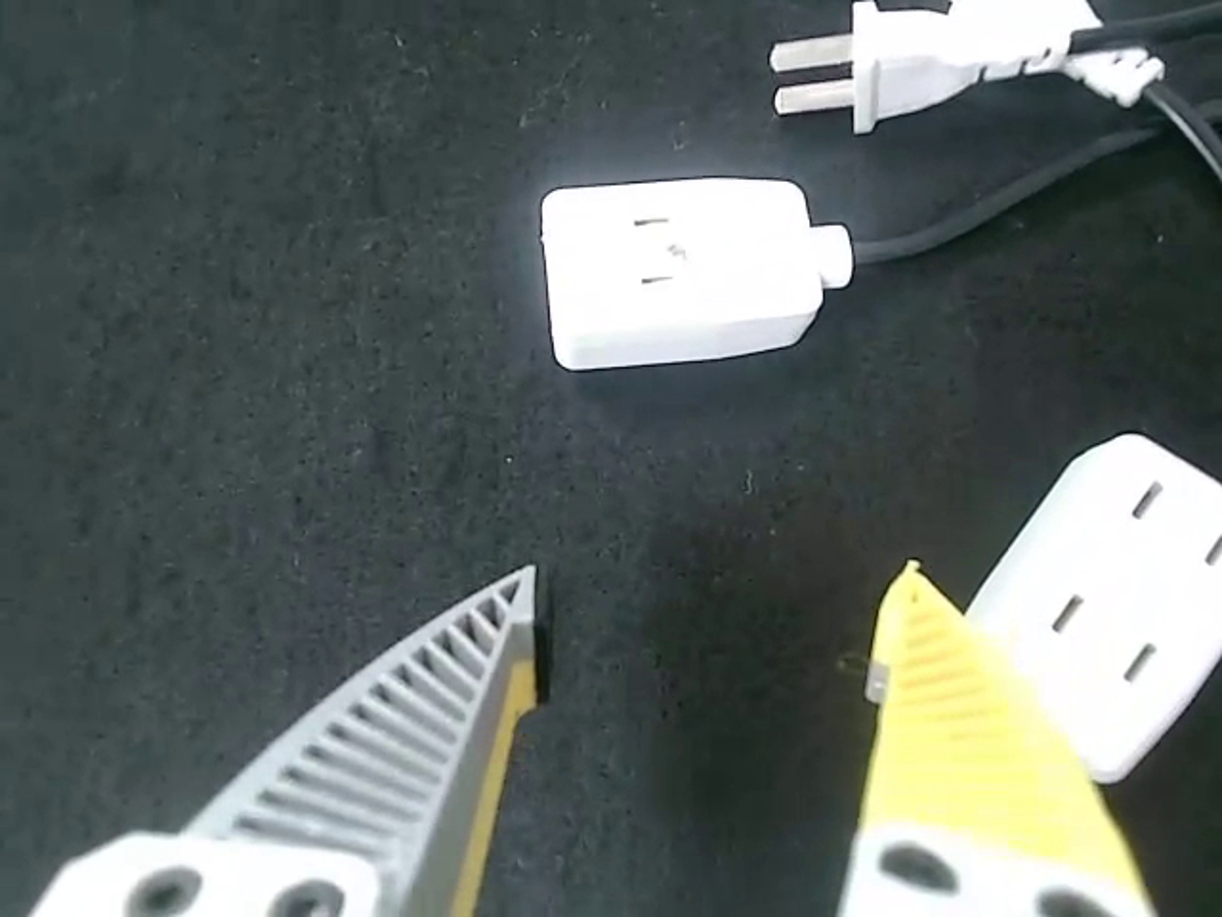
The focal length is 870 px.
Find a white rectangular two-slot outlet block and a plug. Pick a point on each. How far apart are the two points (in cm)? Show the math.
White rectangular two-slot outlet block: at (1100, 600), depth ≈ 13.2 cm
Plug: at (697, 268), depth ≈ 15.5 cm
Gap in the image plane ≈ 8.0 cm
Depth gap = 15.5 - 13.2 = 2.3 cm
Straight-line distance = √(gap in the image plane² + depth gap²) = √(8.0² + 2.3²) = 8.3 cm
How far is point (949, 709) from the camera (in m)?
0.10
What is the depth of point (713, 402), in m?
0.17
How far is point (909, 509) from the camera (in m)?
0.16
